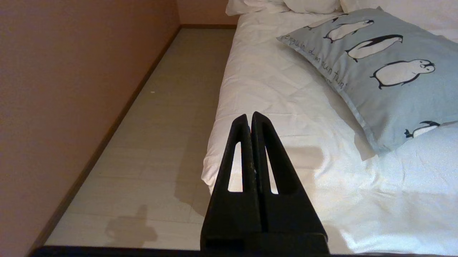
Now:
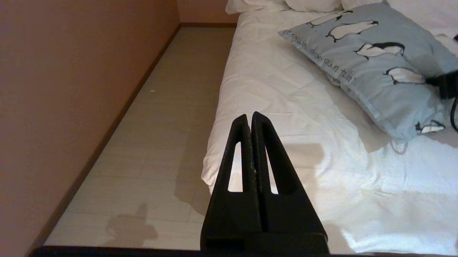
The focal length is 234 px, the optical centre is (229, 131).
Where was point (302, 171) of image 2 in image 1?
[302, 171]
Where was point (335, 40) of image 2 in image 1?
[332, 41]
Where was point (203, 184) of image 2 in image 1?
[203, 184]
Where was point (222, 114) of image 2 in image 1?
[221, 115]
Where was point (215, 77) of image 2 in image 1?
[215, 78]
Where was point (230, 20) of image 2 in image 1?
[230, 21]
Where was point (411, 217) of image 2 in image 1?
[410, 218]
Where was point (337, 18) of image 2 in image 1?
[333, 20]
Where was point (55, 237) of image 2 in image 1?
[55, 237]
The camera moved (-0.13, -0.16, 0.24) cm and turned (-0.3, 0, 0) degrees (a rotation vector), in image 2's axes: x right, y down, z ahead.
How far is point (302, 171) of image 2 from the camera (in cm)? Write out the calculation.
Same point in image 1: (302, 171)
Lens distortion: small
Without the rotation = (302, 171) rotated by (0.3, 0, 0) degrees = (302, 170)
Parallax in y = 170 - 171 = -1 px, too small to triangulate
Estimated depth: about 50.1 cm
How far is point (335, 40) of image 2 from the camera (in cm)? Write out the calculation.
Same point in image 1: (332, 41)
Lens distortion: small
Without the rotation = (332, 41) rotated by (0.3, 0, 0) degrees = (332, 40)
Parallax in x = 332 - 335 = -3 px, too small to triangulate
Estimated depth: about 65.2 cm
